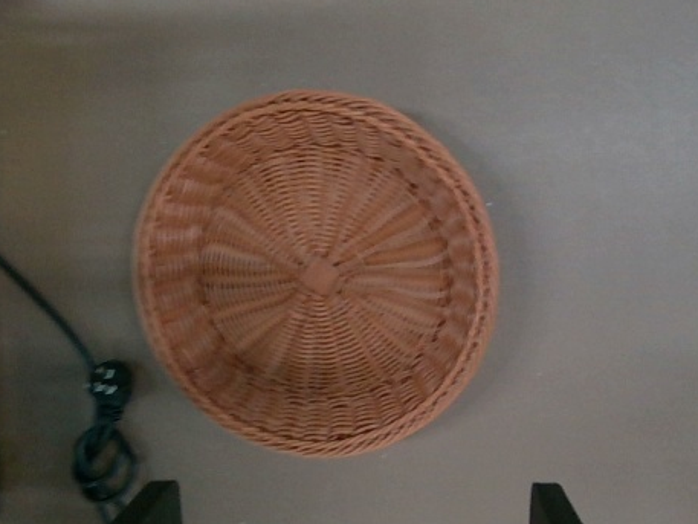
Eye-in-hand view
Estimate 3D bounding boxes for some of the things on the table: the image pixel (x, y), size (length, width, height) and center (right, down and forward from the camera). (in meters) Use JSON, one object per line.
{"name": "round wicker basket", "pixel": [316, 272], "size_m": [0.281, 0.280, 0.058], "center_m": [-0.024, 0.014, 0.499]}

